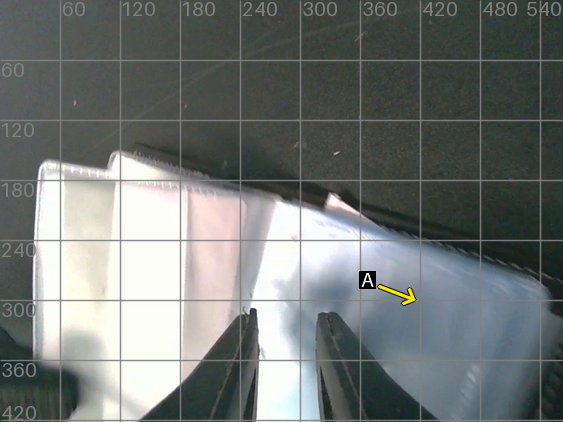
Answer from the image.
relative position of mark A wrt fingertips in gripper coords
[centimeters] 3.2 centimeters to the right, 1.3 centimeters up, 0.1 centimeters back
